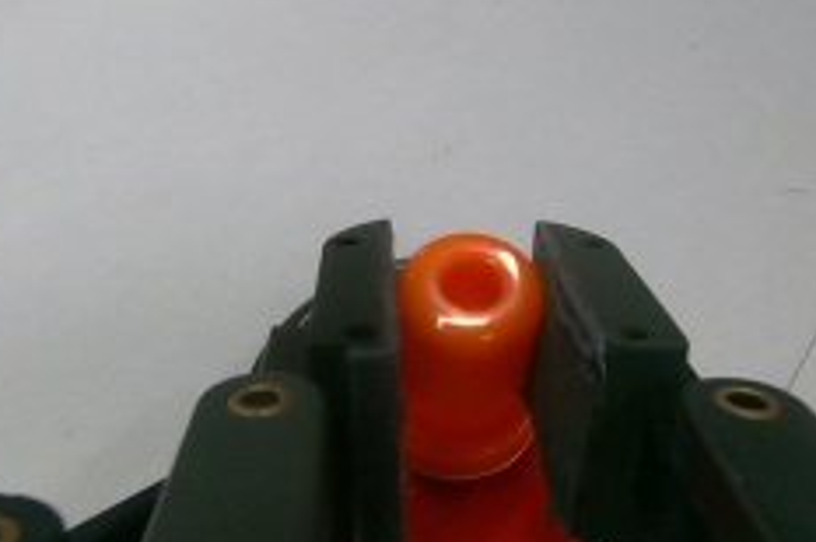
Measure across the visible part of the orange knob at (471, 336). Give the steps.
True size ≈ 3.2 cm
Edge pixels: (471, 236), (471, 477)
Size in pixels = 477 - 236 = 241 px
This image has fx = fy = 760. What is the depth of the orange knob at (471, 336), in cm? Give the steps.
Distance = focal length · true size / size in pixels = 760 · 3.2 / 241 = 10.1 cm
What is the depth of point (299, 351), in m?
0.084
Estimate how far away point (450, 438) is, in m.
0.099
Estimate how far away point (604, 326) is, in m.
0.078
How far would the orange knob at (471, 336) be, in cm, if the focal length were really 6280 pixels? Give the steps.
Distance = focal length · true size / size in pixels = 6280 · 3.2 / 241 = 83.4 cm
